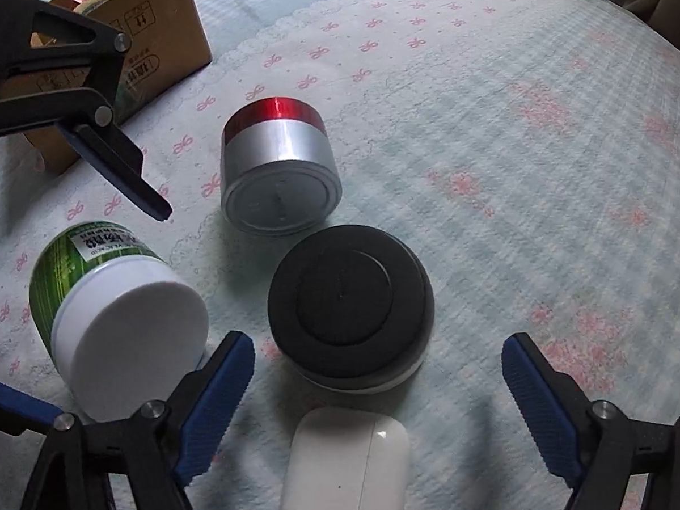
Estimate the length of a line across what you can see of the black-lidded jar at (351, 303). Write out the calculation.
Physical size: about 5.2 cm
Edges: (351, 224), (351, 390)
Apparent size = 390 - 224 = 166 px
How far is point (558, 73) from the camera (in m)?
0.222
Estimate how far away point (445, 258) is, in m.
0.150
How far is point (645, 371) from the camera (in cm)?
11.6
